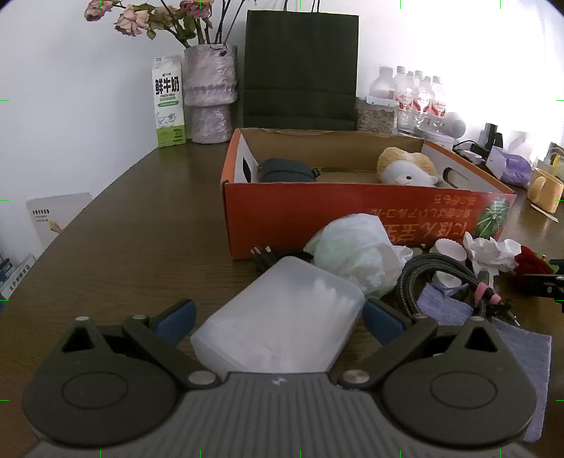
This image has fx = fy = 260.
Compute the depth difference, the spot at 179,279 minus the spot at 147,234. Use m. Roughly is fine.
-0.06 metres.
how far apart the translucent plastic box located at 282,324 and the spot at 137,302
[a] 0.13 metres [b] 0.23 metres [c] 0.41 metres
[a]
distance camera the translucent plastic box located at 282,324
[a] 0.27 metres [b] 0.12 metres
[b]
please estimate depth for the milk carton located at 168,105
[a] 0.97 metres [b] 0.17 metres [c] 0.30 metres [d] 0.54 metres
[d]
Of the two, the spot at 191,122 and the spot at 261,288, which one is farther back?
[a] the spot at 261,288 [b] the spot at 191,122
[b]
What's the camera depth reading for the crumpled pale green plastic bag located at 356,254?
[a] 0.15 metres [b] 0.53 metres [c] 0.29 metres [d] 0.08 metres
[a]
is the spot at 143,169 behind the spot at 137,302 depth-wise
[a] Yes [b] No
[a]
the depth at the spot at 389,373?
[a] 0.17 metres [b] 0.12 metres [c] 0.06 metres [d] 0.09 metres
[c]
